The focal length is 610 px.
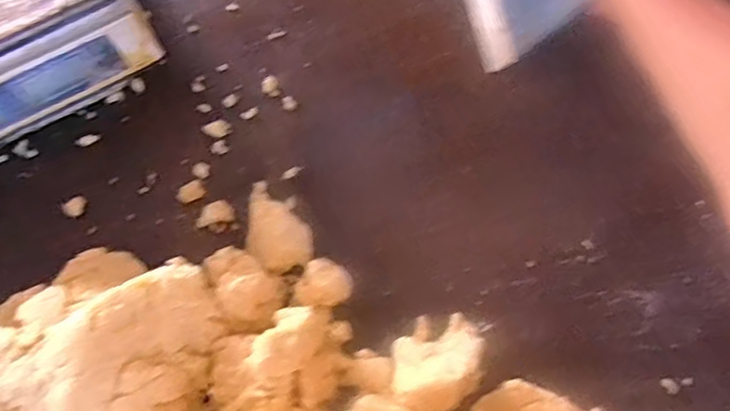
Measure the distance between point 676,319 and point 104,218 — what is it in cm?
47.1

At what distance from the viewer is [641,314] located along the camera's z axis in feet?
1.492

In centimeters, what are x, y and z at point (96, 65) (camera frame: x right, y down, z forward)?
(-22.5, -12.0, 52.8)

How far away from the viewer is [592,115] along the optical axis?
511 millimetres

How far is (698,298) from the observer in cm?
45.0

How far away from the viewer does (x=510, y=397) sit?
1.356ft

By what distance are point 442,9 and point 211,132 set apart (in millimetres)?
247

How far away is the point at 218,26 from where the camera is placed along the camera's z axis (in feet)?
1.963

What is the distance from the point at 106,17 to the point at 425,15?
28.0 centimetres

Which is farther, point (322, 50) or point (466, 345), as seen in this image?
point (322, 50)

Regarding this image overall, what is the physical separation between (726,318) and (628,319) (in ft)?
0.234

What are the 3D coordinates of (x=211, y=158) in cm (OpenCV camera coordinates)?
(-13.3, -4.3, 54.8)

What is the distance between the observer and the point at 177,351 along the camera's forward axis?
43.8 centimetres

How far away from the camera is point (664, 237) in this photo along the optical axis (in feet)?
1.533

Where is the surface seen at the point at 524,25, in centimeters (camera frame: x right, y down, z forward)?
(14.6, -16.4, 53.4)

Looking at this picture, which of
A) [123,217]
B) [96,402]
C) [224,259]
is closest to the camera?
[96,402]

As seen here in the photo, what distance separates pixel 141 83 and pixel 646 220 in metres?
0.469

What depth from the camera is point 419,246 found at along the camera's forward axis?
51.2 cm

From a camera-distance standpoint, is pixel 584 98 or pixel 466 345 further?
pixel 584 98

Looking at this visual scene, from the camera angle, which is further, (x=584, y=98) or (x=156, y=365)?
(x=584, y=98)

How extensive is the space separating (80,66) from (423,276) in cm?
33.6

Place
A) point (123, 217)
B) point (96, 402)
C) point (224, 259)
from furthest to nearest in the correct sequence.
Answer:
point (123, 217) → point (224, 259) → point (96, 402)

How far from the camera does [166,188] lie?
54.2cm
